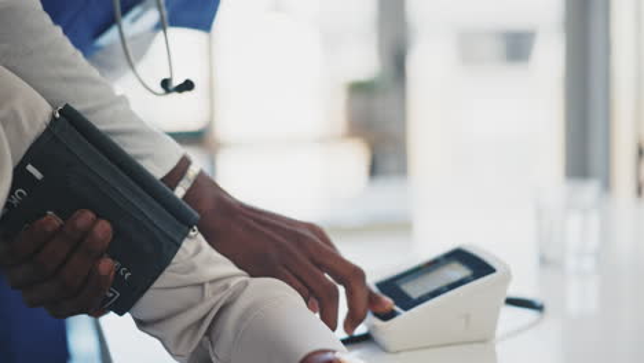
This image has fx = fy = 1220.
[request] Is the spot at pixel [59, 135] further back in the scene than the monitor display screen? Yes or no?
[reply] No
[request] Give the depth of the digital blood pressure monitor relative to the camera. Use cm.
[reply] Roughly 91.0cm
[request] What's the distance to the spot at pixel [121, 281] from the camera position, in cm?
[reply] Roughly 80.8cm
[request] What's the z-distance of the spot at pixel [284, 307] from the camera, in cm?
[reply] Roughly 81.4cm
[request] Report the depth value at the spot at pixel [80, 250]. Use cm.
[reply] Roughly 79.4cm
